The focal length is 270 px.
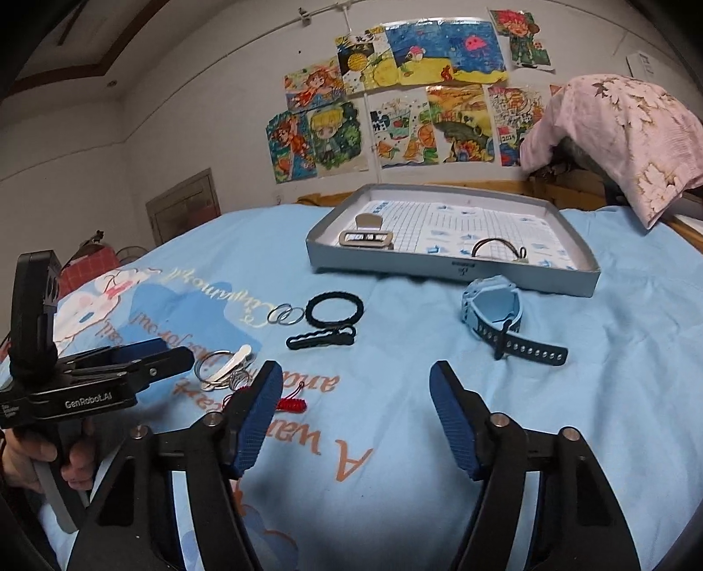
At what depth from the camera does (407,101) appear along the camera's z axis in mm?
940

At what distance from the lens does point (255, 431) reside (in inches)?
3.10

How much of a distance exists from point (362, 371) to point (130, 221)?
2.637 metres

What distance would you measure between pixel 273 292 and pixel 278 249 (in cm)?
9.3

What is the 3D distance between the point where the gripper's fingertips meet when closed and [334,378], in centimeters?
5.1

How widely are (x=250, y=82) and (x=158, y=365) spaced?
1.592m

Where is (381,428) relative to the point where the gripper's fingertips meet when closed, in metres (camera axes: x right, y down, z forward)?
(0.014, 0.034, 0.004)

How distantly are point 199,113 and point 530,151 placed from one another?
1824 millimetres

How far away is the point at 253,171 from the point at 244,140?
0.202 metres

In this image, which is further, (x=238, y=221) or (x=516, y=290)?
(x=238, y=221)

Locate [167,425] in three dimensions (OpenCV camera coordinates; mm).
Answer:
(-131, 91, 141)

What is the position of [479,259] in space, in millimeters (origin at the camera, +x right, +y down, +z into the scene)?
(123, -37, 244)

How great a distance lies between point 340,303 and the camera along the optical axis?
27.2 centimetres

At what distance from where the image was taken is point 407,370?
172 mm

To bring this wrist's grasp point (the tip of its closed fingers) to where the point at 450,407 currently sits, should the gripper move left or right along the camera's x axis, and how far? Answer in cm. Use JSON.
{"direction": "right", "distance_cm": 3.4}

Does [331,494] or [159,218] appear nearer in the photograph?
[331,494]

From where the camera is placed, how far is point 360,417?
14.1cm

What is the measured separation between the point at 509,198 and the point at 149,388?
56.9 centimetres

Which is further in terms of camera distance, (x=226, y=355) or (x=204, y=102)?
(x=204, y=102)

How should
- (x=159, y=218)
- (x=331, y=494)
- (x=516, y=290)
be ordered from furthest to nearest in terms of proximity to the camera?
(x=159, y=218) > (x=516, y=290) > (x=331, y=494)

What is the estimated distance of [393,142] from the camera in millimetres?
1053

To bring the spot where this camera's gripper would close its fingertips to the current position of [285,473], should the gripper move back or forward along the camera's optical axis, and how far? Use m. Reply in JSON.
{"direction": "back", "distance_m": 0.020}

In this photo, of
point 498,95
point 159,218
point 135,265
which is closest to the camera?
point 135,265

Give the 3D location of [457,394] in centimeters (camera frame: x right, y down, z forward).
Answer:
(3.7, 3.5, 8.8)

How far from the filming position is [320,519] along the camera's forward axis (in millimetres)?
86

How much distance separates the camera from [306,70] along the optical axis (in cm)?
97.3

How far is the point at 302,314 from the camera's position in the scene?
26.7 cm
